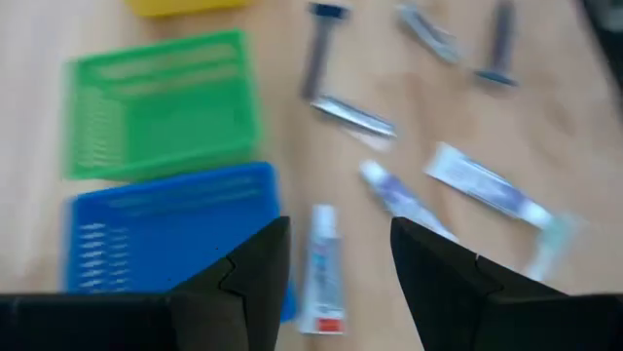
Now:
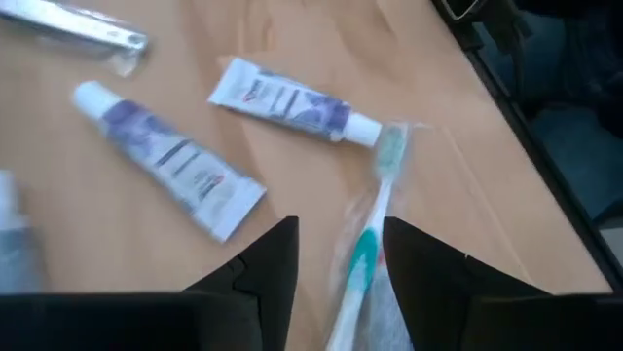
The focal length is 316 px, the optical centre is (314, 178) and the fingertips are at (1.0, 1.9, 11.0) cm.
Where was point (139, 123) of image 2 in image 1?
[397, 190]
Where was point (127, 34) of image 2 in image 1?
[383, 125]
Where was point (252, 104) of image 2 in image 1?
[455, 181]
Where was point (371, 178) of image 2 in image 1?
[533, 248]
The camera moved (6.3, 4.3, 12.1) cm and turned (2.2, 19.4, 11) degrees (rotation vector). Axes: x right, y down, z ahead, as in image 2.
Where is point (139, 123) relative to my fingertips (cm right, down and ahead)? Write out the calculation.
Match in image 1: (397, 190)
Lens distortion: small
Without the rotation = (397, 190) rotated by (-2.2, -19.4, -11) degrees = (291, 196)
Disparity in x = 291 − 139 = 152 px
Pixels from centre = 291 − 314 = -23 px
Depth = (focal length × move right − pixels from centre × move ahead) / disparity = (316 × 6.3 − (-23) × 12.1) / 152 = (1990.8 − (-278.3)) / 152 = 2269.1 / 152 = 14.9 cm
Right of the camera = (x − centre x) × depth / focal length = (139 − 314) × 14.9 / 316 = -8.3 cm
Down from the camera = (y − centre y) × depth / focal length = (123 − 178) × 14.9 / 316 = -2.6 cm
Offset = (right, down, depth) − fingertips = (-8.3, -2.6, 14.9) − (1.0, 1.9, 11.0) = (-9.3, -4.5, 3.9) cm
Is that point where the fingertips would close? no
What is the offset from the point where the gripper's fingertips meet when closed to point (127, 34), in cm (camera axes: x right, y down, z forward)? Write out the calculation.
Match in image 1: (383, 125)
Lens distortion: small
Without the rotation = (383, 125) rotated by (-2.2, -19.4, -11) degrees = (265, 136)
Disparity in x = 265 − 127 = 138 px
Pixels from centre = 265 − 314 = -49 px
Depth = (focal length × move right − pixels from centre × move ahead) / disparity = (316 × 6.3 − (-49) × 12.1) / 138 = (1990.8 − (-592.9)) / 138 = 2583.7 / 138 = 18.7 cm
Right of the camera ≈ -11.2 cm
Down from the camera ≈ -8.6 cm
Offset = (right, down, depth) − fingertips = (-11.2, -8.6, 18.7) − (1.0, 1.9, 11.0) = (-12.2, -10.5, 7.7) cm
Is that point where the fingertips would close? no
